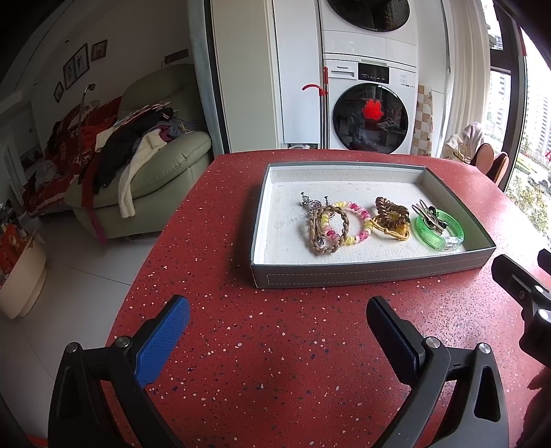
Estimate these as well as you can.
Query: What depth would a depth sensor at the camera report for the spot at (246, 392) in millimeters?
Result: about 125 millimetres
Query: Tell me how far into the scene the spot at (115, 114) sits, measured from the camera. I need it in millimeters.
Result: about 1162 millimetres
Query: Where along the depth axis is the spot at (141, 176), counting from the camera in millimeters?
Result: about 776 millimetres
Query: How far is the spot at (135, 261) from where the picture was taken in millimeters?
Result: about 993 millimetres
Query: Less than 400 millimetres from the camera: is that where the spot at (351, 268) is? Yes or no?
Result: yes
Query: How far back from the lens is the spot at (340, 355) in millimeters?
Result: about 141 millimetres
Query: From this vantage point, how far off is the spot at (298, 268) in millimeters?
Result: about 169 millimetres
